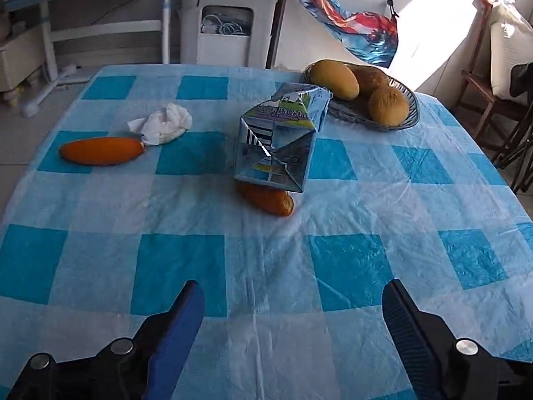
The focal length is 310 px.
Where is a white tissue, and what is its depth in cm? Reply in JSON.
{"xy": [171, 120], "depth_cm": 24.3}
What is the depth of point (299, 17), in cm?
102.4
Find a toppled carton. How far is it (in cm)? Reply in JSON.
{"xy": [280, 129], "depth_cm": 17.0}
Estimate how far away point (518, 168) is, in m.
0.995
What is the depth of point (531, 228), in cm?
25.4
